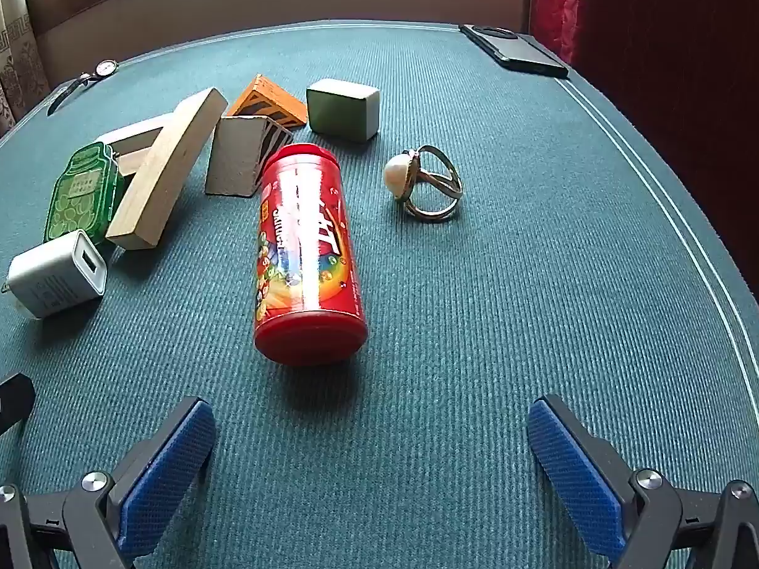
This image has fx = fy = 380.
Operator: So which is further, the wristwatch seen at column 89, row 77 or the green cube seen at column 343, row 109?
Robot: The wristwatch
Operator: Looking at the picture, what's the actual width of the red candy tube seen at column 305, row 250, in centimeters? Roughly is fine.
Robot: 3 cm
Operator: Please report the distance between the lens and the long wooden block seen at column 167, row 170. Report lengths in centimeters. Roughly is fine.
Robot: 15 cm
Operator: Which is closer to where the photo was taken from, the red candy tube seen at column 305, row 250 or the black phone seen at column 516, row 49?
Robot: The red candy tube
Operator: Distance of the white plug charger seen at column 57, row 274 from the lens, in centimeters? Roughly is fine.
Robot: 12 cm
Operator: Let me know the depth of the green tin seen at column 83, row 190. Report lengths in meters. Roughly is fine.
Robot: 0.15 m
